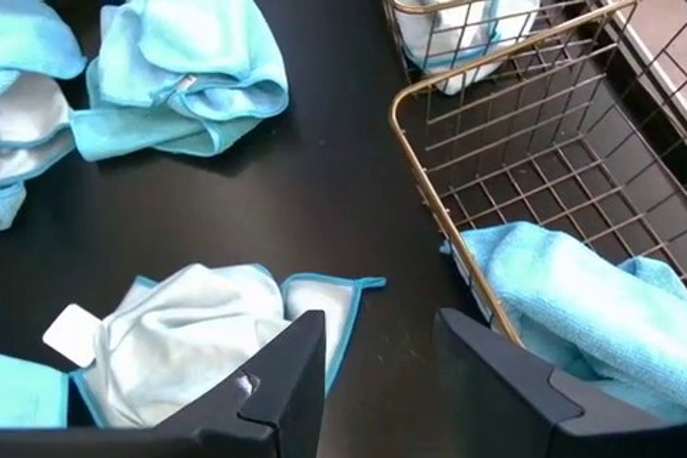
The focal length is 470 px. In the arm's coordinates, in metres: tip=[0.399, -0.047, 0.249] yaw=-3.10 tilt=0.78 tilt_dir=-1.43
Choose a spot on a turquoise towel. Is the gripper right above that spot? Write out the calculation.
Turquoise towel: pixel (608, 317)
Spot straight below the gripper: (398, 418)
Error right in the image ≈ 0.122 m
Error up in the image ≈ 0.047 m
Image right, in the arm's axes = (cos(yaw), sin(yaw)) = (cos(-3.10), sin(-3.10)) = (-0.999, -0.042)
Image up, in the arm's axes = (-sin(yaw), cos(yaw)) = (0.042, -0.999)
Move = error right × image right + error up × image up = 0.122 × (-0.999, -0.042) + 0.047 × (0.042, -0.999) = (-0.120, -0.052) m
New position = tip + move = (0.399, -0.047) + (-0.120, -0.052) = (0.279, -0.099) m
Length of the move = √((-0.120)² + (-0.052)²) = 0.131 m
Lined up (within 0.02 m)? 0.131 ≥ 0.02, so no
